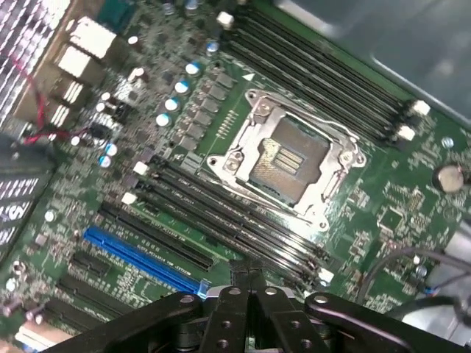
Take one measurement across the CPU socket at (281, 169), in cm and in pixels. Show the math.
Real span ≈ 7.6 cm
Endpoints: (264, 206), (309, 112)
Apparent span = √((309 - 264)² + (206 - 112)²) = 104 px
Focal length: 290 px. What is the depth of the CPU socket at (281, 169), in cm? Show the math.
Distance = focal length · real span / apparent span = 290 · 7.6 / 104 = 21.2 cm
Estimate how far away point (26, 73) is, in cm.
16.5
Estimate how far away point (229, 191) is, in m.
0.213
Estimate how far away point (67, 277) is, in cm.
20.9
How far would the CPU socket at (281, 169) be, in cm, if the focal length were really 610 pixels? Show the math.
Distance = focal length · real span / apparent span = 610 · 7.6 / 104 = 44.6 cm
